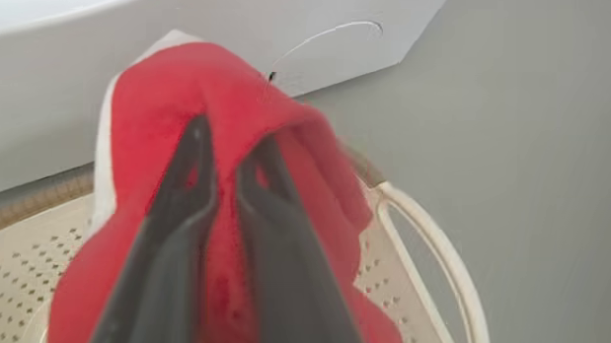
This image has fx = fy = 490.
How much distance separates the camera from the spot at pixel (25,3) in centimeters? -> 23 centimetres or so.
How far apart, point to point, are the spot at pixel (419,104) and the spot at pixel (341,86) in centimeters? -> Somewhere around 9 centimetres.
For this image, determine the depth of the spot at pixel (542,32). Answer in centimeters. -> 62 centimetres or so.
How far is the spot at pixel (35,61) from where the picture was taken in centimeters? -> I'd estimate 26 centimetres.
If I'm looking through this camera, how far away is the spot at pixel (68,206) in centimeters? -> Depth: 30 centimetres.
